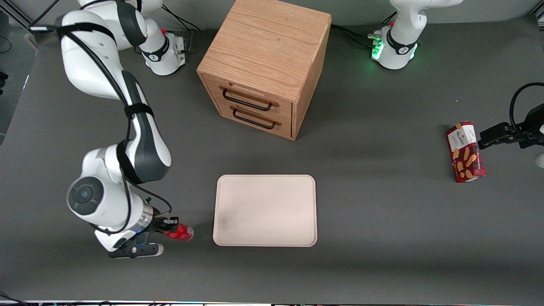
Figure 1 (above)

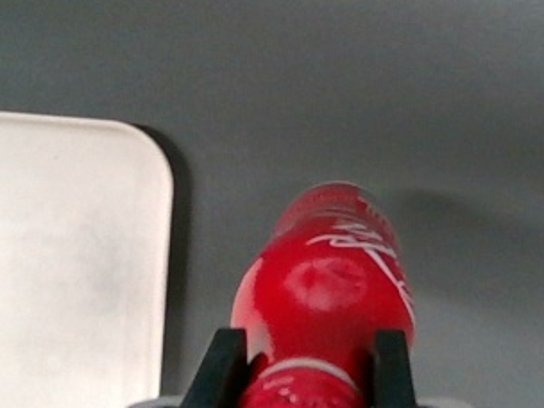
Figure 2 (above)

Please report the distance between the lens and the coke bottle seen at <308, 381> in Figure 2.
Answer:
About 12.8 cm.
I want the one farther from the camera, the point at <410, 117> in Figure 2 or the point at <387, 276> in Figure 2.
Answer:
The point at <410, 117> in Figure 2.
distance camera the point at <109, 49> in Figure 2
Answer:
About 36.9 cm.
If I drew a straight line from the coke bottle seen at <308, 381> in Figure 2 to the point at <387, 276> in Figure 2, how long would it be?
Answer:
About 5.9 cm.
